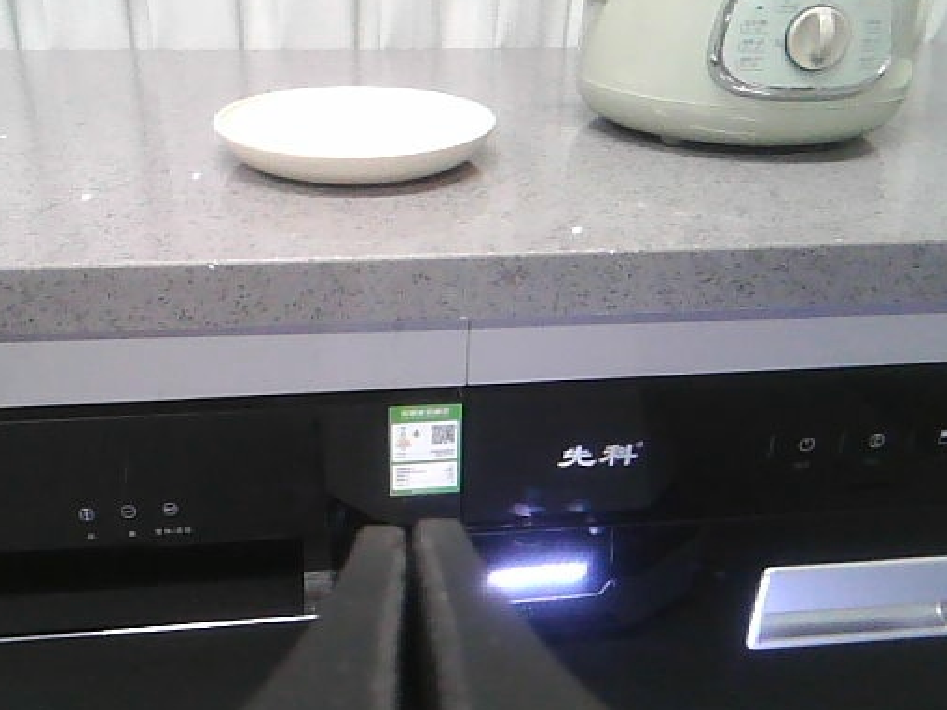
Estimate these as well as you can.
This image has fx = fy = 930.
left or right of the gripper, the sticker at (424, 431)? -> right
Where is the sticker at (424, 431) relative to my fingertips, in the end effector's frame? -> 0.018 m right / 0.175 m down / 0.398 m forward
